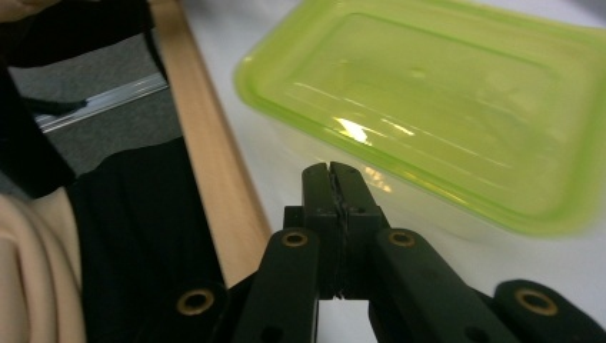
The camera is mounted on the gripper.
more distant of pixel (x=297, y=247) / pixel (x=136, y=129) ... Pixel (x=136, y=129).
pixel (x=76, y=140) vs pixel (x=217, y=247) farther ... Pixel (x=76, y=140).
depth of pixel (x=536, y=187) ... 0.153 m.
